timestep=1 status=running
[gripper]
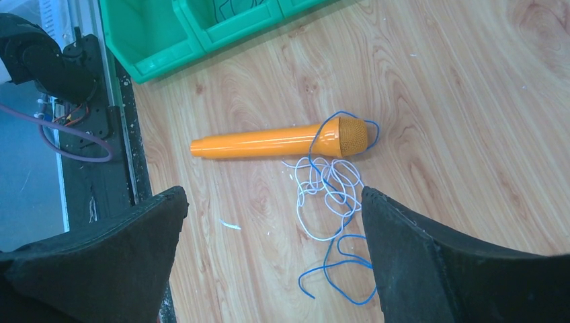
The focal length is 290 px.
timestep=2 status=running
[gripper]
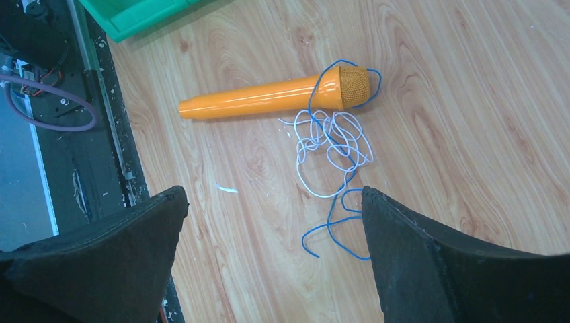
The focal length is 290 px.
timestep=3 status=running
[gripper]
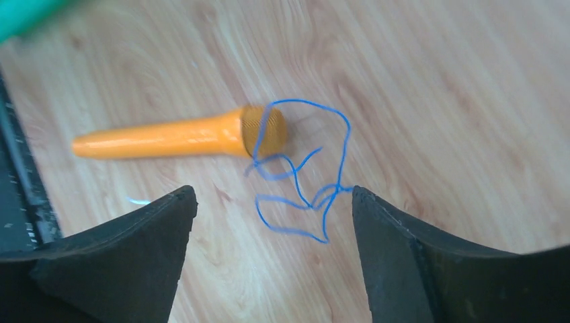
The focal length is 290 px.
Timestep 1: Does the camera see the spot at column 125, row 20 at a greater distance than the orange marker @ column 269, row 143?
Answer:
yep
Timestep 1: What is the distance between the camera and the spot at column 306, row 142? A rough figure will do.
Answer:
About 34 centimeters.
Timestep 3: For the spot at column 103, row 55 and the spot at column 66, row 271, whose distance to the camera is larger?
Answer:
The spot at column 103, row 55 is deeper.
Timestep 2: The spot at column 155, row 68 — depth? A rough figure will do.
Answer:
Close to 41 centimeters.
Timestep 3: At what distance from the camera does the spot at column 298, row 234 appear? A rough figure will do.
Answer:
28 centimeters from the camera.
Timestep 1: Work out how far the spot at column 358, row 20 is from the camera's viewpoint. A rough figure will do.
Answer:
Approximately 39 centimeters.
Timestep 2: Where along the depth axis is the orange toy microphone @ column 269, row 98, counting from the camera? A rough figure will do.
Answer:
Looks like 33 centimeters.
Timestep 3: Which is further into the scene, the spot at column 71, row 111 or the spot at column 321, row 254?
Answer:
The spot at column 71, row 111, by depth.
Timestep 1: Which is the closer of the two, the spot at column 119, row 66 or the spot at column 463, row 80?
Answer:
The spot at column 463, row 80 is nearer.
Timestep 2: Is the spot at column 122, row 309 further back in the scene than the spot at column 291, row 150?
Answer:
nope
